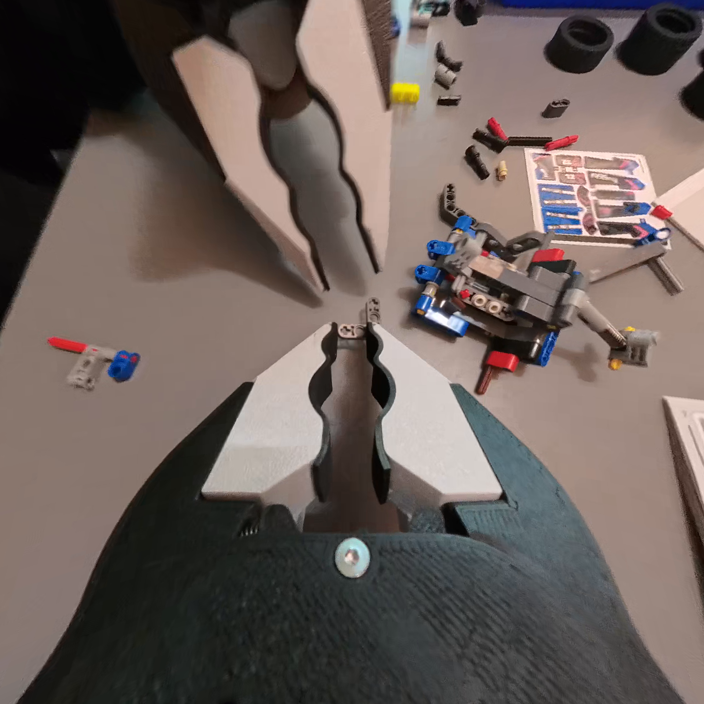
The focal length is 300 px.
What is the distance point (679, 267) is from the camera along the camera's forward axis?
0.184 metres

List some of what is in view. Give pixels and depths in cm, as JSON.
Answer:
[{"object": "small grey L-shaped beam", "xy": [372, 310], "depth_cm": 16.8}, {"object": "grey table", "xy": [190, 343], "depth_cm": 16.5}]

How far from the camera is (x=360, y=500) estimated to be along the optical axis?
14.3 centimetres

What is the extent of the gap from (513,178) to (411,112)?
0.295 feet

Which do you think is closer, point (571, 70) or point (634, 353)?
point (634, 353)

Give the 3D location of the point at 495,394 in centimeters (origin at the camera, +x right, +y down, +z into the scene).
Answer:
(7.8, 2.3, 16.0)

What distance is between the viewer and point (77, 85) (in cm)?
20.0

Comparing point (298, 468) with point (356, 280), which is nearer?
point (298, 468)

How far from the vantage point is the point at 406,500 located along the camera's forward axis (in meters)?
0.070

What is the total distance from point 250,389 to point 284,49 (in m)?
0.153

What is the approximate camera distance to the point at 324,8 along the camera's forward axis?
0.104 metres

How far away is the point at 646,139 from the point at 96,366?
0.389 meters

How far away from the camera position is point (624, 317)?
174 millimetres

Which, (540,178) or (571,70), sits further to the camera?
(571,70)

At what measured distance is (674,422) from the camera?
153 millimetres

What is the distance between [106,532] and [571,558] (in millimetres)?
181

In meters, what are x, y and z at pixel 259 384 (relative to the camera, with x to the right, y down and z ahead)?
(-0.029, 0.010, 0.093)

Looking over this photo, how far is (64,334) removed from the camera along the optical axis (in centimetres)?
16.4
